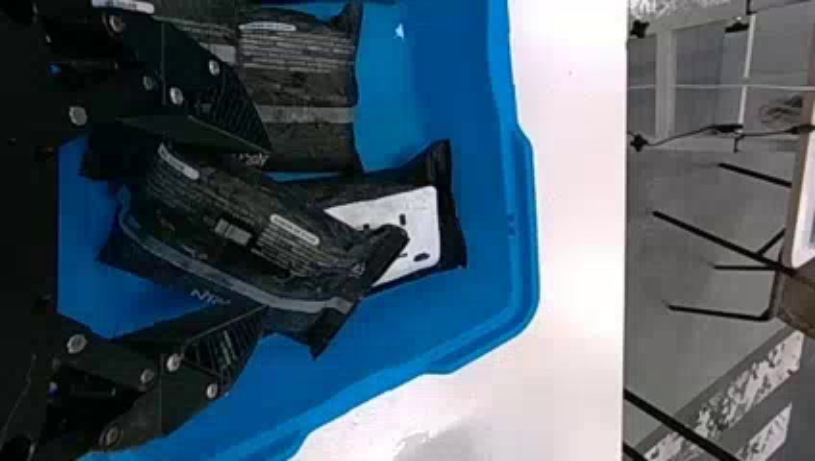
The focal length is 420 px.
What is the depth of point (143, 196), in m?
0.17
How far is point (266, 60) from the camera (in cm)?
18.9
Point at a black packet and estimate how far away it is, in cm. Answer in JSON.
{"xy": [220, 235], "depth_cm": 17.8}
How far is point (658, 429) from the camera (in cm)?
227.1
